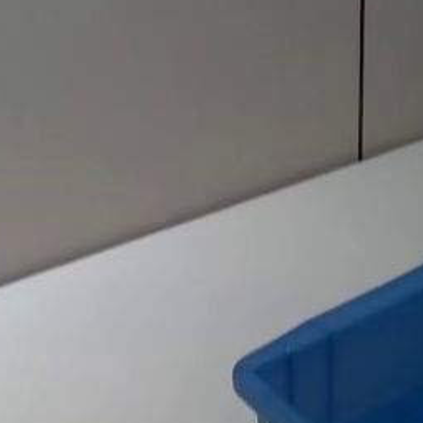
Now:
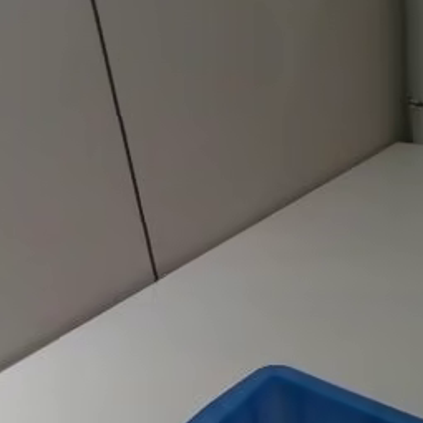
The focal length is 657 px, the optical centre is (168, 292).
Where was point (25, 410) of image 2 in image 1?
[218, 257]
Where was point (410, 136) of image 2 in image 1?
out of view
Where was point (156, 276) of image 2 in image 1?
[361, 156]
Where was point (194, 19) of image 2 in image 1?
out of view
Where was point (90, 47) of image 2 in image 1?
out of view
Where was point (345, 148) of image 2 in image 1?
out of view
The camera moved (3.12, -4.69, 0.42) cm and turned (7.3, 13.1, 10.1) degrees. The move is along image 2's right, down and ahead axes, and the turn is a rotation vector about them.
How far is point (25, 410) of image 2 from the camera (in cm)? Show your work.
Same point in image 1: (218, 257)
Lens distortion: small
Corrected for the turn = (218, 257) rotated by (-7.3, -13.1, -10.1) degrees = (68, 346)
Disparity in y = 346 - 410 = -64 px
Pixels from centre = 346 - 292 = 54 px
Depth = (focal length * move down - pixels from centre * move ahead) / disparity = (657 * (-4.69) - 54 * 0.42) / (-64) = (-3081.33 - 22.68) / (-64) = -3104.01 / (-64) = 48.5 cm
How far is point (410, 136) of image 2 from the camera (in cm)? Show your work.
Same point in image 1: out of view, so can't triangulate
Depth ≈ 83.3 cm
